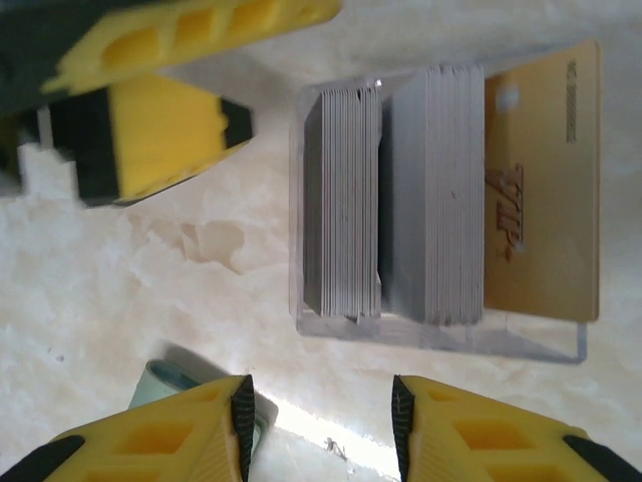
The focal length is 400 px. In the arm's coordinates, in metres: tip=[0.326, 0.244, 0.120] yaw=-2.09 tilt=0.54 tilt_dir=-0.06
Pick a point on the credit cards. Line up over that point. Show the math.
Credit cards: at (401, 201)
Going straight down, the gripper lands at: (377, 320)
Error right in the picture ≈ 0.016 m
Error up in the picture ≈ 0.053 m
Picture right, in the arm's axes = (cos(yaw), sin(yaw)) = (cos(-2.09), sin(-2.09)) = (-0.496, -0.868)
Picture up, in the arm's axes = (-sin(yaw), cos(yaw)) = (0.868, -0.496)
Move = error right × picture right + error up × picture up = 0.016 × (-0.496, -0.868) + 0.053 × (0.868, -0.496) = (0.038, -0.040) m
Target = tip + move = (0.326, 0.244) + (0.038, -0.040) = (0.364, 0.204) m
Length of the move = √(0.038² + (-0.040)²) = 0.055 m
Lined up already (within 0.02 m)? 0.055 ≥ 0.02, so no
